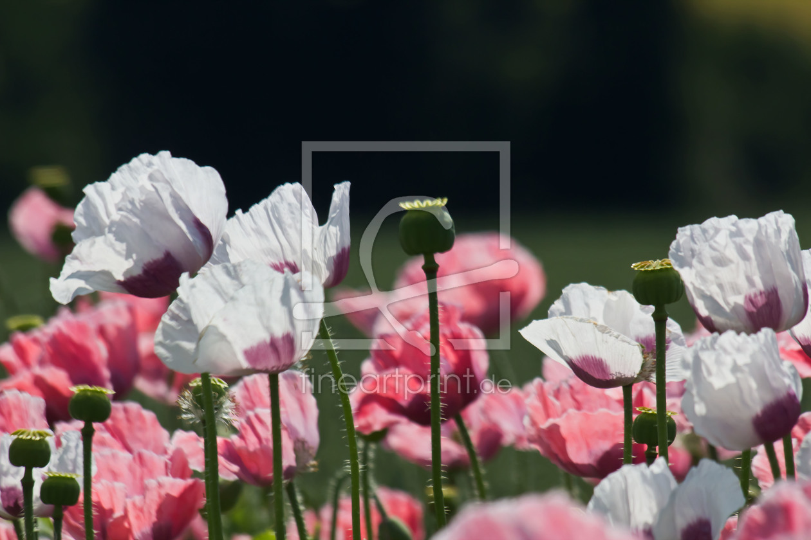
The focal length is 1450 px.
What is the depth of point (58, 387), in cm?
98.3
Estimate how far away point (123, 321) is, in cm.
111.3
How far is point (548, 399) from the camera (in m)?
0.857
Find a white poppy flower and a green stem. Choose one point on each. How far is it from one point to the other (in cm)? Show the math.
White poppy flower: at (144, 229), depth ≈ 77.6 cm
Green stem: at (434, 389), depth ≈ 74.1 cm
Gap across the image ≈ 17.6 cm
Depth gap = 77.6 − 74.1 = 3.5 cm
Straight-line distance = √(gap across the image² + depth gap²) = √(17.6² + 3.5²) = 17.9 cm
